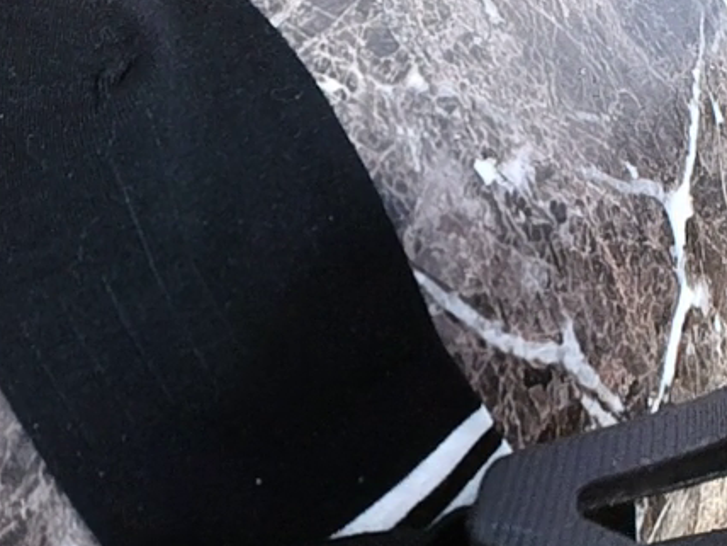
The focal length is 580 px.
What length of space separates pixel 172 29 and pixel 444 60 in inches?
2.42

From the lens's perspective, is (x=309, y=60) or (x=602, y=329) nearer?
(x=309, y=60)

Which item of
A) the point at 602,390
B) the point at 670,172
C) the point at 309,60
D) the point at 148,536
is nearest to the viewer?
the point at 148,536

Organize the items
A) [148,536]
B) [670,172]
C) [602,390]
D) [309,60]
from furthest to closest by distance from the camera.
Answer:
1. [670,172]
2. [602,390]
3. [309,60]
4. [148,536]

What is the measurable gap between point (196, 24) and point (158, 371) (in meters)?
0.066

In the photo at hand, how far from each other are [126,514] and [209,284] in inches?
1.64

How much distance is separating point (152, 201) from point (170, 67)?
0.026 metres

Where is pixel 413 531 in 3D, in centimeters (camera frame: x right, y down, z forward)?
(1.0, 4.8, 10.1)

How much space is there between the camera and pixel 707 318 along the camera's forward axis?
0.161 meters

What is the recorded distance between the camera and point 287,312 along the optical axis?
10.2 cm

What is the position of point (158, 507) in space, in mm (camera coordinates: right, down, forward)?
(-33, 39, 87)

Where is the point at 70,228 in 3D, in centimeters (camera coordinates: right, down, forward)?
(-4.8, -0.8, 8.8)

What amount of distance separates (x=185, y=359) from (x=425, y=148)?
2.59 inches

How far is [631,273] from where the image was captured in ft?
0.478

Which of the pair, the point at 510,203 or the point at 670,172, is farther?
the point at 670,172

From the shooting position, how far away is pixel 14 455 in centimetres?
7.9

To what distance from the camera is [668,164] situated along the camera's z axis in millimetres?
162

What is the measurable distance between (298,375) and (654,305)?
105mm

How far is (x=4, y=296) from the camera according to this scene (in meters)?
0.082

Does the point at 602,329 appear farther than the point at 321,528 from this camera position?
Yes

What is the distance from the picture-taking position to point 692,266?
0.160 meters

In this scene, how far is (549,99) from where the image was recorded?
14.2 centimetres

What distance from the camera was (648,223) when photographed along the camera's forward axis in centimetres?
15.2
